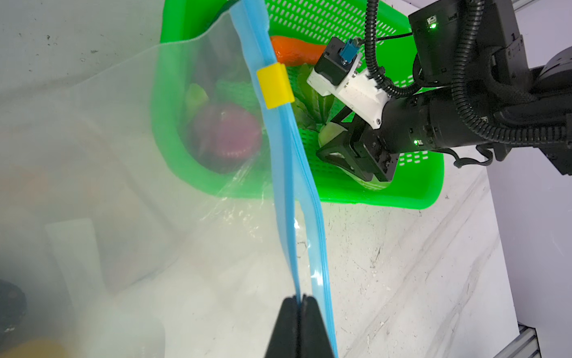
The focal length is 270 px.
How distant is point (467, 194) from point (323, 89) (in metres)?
0.48

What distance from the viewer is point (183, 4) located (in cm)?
22.8

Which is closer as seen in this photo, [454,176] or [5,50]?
[5,50]

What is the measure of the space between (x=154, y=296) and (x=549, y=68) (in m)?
0.37

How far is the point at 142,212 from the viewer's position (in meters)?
0.28

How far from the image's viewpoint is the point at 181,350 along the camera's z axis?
288mm

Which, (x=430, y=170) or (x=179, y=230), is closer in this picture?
(x=179, y=230)

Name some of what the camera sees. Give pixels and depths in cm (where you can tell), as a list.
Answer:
- blue zipper [288, 171]
- orange carrot [294, 49]: 35.2 cm
- purple onion [225, 130]

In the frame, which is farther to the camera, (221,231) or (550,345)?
(550,345)

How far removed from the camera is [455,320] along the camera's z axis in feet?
1.66

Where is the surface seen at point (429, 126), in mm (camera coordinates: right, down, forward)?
(134, -46, 245)

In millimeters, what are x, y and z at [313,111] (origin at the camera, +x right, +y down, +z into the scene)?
(39, -90, 377)

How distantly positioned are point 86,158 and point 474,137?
0.35 m

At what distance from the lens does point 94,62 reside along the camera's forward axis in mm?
278

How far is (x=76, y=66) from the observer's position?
0.27 metres

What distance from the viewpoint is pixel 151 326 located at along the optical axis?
0.28 meters

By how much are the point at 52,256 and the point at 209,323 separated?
15.2cm

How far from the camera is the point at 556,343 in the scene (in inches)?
24.19
